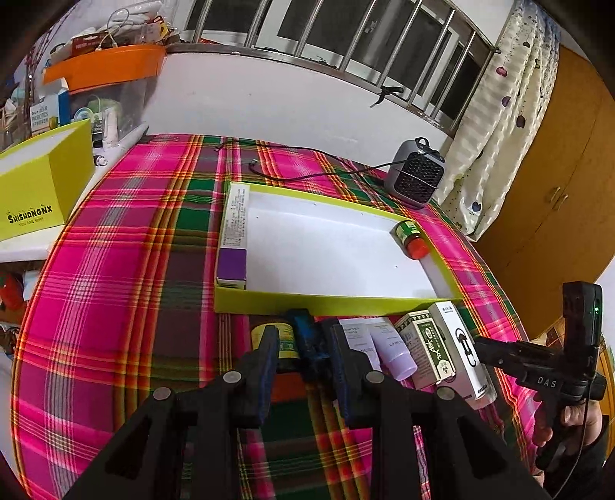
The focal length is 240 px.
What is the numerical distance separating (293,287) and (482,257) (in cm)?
121.5

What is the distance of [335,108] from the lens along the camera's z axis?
587 mm

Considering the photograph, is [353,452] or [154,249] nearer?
[353,452]

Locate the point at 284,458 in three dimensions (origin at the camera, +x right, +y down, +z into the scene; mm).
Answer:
(-14, 127, 121)

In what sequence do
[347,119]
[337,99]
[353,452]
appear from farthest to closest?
[347,119] > [337,99] > [353,452]

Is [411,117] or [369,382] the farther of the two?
[411,117]

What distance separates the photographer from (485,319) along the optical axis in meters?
0.292

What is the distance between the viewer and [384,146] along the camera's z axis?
0.724m

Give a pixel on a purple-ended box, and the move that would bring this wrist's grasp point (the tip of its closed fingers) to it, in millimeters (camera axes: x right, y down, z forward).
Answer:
(232, 231), offset (-61, -67, 60)

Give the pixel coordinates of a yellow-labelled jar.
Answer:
(286, 338)

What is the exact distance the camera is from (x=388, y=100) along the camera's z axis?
591 mm

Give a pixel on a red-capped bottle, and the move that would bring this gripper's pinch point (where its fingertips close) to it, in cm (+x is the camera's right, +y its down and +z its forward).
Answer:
(411,239), offset (15.2, -7.8, 17.9)

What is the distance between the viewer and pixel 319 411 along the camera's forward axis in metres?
0.152

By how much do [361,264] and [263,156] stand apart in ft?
0.931

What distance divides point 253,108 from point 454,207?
2.768ft

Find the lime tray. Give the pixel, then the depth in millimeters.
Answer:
(334,303), 192 millimeters

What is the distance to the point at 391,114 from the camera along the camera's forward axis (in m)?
0.632

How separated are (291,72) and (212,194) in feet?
1.596

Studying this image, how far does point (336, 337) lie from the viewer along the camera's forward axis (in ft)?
0.352

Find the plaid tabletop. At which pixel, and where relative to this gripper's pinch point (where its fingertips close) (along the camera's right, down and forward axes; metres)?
(127, 269), offset (-0.163, -0.035, 0.042)

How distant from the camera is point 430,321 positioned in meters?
0.202

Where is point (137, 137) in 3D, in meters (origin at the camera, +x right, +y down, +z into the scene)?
(-0.369, -0.292, 0.359)
